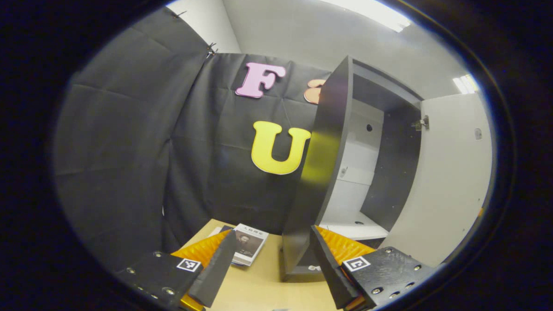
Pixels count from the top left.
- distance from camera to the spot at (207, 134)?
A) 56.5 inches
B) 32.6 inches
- B
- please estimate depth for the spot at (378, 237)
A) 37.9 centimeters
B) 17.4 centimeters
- A
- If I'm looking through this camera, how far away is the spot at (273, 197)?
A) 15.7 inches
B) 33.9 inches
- B
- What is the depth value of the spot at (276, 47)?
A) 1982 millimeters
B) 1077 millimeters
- A
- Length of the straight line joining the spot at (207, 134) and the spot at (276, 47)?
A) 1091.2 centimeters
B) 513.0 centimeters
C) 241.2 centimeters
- C
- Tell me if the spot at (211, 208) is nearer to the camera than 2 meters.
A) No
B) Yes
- B
